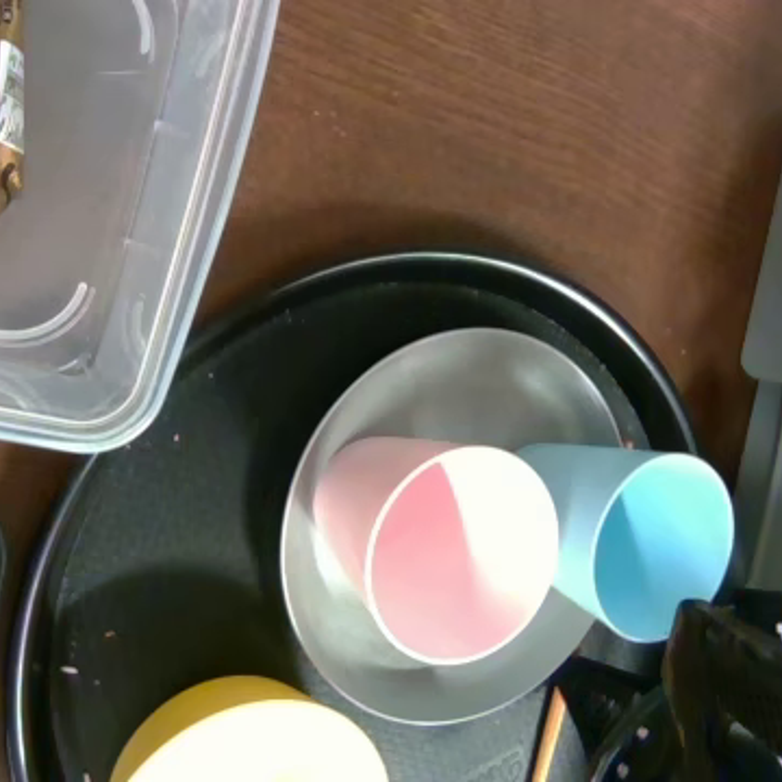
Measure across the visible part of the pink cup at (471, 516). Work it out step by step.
Real size ≈ 7.5 cm
Edges: (357, 587), (538, 475)
Size in the image = √((538 - 357)² + (587 - 475)²) = 213 px
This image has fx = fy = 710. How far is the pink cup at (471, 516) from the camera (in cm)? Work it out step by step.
Depth = focal length × real size / size in the image = 710 × 7.5 / 213 = 25.0 cm
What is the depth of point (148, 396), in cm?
18.7
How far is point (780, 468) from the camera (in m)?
0.385
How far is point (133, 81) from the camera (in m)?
0.271
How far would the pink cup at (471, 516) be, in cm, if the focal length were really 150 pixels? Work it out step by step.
Depth = focal length × real size / size in the image = 150 × 7.5 / 213 = 5.3 cm
